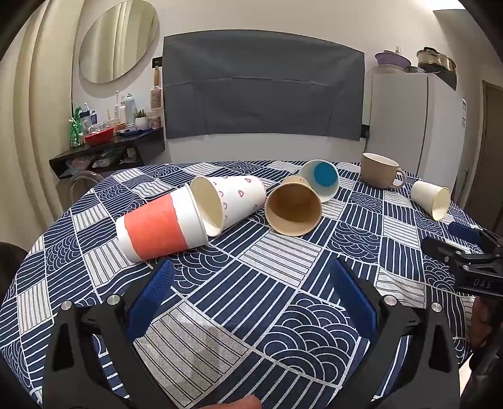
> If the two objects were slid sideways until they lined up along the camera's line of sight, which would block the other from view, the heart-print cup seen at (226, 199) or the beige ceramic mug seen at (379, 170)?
the heart-print cup
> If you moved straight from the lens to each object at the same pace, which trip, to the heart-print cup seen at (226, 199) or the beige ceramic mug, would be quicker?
the heart-print cup
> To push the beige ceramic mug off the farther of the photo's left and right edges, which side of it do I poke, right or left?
right
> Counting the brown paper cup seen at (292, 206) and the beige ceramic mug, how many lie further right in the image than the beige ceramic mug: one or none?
none
